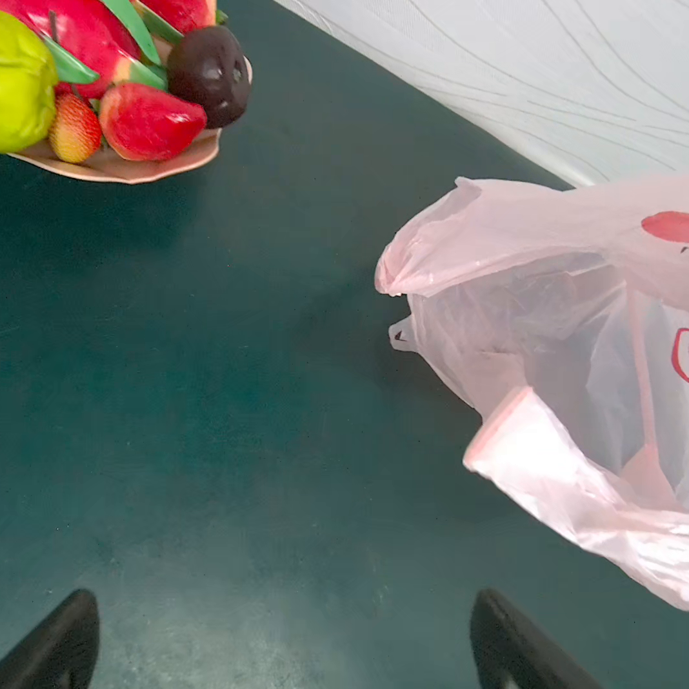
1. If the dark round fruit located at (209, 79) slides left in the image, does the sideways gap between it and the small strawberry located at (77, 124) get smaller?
Yes
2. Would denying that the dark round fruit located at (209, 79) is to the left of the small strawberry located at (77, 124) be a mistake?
No
